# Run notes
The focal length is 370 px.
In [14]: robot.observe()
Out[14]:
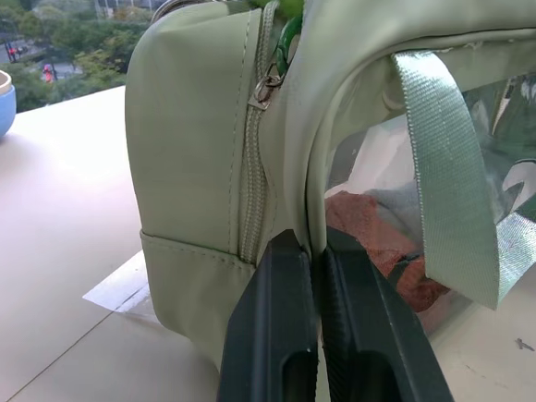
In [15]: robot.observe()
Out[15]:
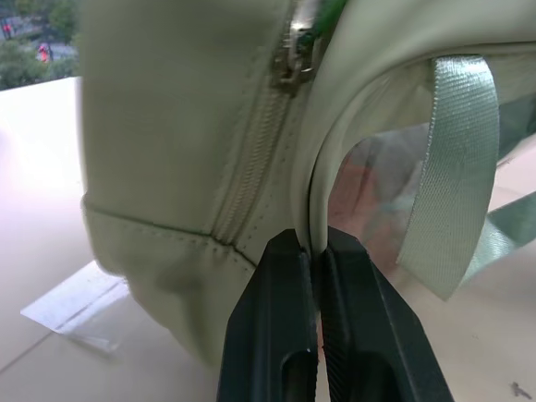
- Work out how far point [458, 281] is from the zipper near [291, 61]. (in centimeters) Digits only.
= 7.7
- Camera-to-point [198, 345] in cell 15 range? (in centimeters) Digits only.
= 13.3
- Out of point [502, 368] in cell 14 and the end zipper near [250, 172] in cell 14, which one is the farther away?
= point [502, 368] in cell 14
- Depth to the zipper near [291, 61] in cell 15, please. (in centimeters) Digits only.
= 8.1
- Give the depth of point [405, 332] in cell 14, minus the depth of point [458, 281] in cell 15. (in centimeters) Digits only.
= -4.1
